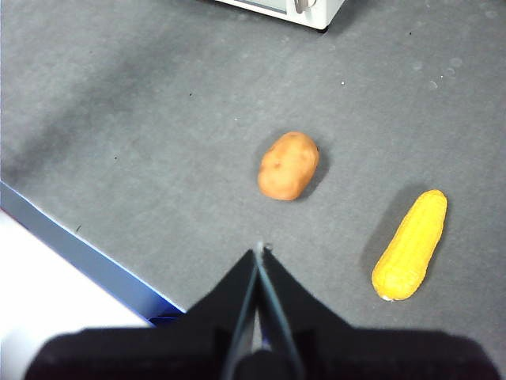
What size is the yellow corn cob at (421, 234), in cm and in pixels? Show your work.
Real size ≈ 13.1 cm
Edge pixels: (383, 298), (445, 196)
Size in the image = sqrt((445 - 383)^2 + (298 - 196)^2) = 119 px
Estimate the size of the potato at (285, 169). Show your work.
Real size ≈ 8.6 cm
Edge pixels: (268, 196), (307, 136)
Size in the image = sqrt((307 - 268)^2 + (196 - 136)^2) = 72 px
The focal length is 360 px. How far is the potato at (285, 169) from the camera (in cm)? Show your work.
Distance = focal length * real size / size in the image = 360 * 8.6 / 72 = 43.0 cm
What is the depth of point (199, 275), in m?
0.421
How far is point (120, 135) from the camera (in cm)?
52.9
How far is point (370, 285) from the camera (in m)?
0.390
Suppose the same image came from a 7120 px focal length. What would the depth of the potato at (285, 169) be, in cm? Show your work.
Distance = focal length * real size / size in the image = 7120 * 8.6 / 72 = 850.4 cm
